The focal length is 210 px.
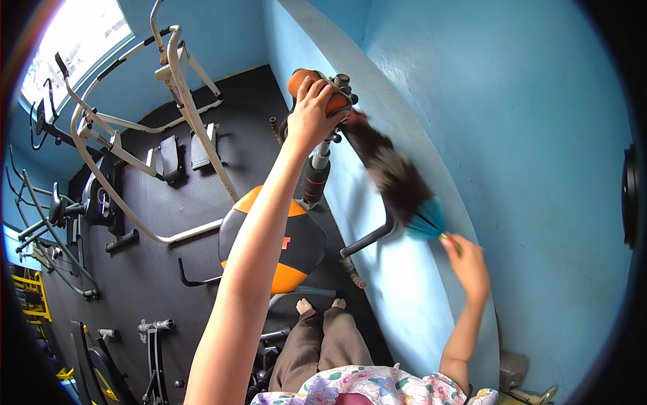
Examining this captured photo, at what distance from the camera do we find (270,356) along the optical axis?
94.9 cm

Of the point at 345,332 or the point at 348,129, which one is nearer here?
the point at 348,129

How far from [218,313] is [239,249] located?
0.248 feet

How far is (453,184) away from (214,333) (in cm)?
53.9

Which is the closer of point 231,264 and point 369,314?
point 231,264

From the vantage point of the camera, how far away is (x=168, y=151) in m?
1.270

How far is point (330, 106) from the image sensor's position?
0.318 meters

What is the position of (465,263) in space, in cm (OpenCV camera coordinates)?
(21.9, 10.1, 25.0)

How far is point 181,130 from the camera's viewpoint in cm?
145.1

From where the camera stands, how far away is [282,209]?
0.242 meters

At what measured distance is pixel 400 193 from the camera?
36.5cm

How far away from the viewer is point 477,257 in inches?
9.53

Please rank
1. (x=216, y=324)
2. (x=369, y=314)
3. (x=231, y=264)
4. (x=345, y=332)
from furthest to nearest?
(x=369, y=314), (x=345, y=332), (x=231, y=264), (x=216, y=324)

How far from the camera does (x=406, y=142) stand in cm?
45.8

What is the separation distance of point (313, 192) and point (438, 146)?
132.8cm

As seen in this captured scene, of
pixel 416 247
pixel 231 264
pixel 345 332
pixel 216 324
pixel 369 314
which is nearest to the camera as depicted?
pixel 216 324

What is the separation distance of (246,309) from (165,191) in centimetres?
161.0

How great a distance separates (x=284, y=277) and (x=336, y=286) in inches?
21.07

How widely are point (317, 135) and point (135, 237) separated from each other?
180.0cm

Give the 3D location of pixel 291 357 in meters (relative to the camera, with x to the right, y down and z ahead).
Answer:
(-0.092, 0.485, 0.486)

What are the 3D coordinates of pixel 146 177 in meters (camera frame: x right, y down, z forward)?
(-1.541, -0.167, 1.329)

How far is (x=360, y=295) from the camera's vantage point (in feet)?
3.889
